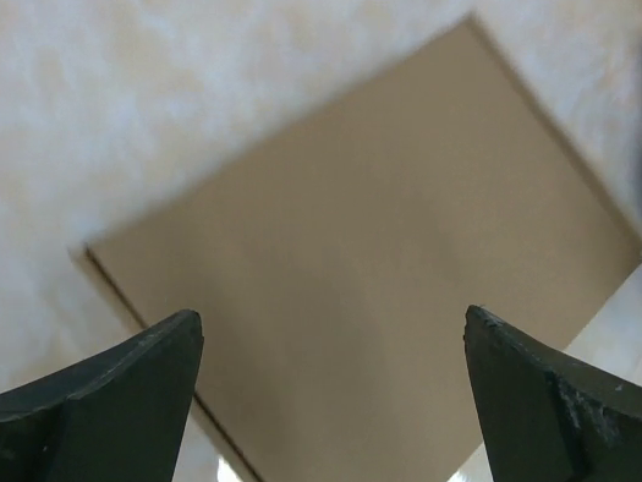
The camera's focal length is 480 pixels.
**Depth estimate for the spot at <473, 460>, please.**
Approx. 287mm

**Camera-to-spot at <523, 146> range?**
Approx. 282mm

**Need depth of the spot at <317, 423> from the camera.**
Approx. 208mm

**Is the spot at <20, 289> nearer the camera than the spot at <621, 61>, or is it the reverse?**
The spot at <20, 289>

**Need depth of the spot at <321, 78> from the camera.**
Approx. 327mm

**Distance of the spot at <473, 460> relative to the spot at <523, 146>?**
Approx. 193mm

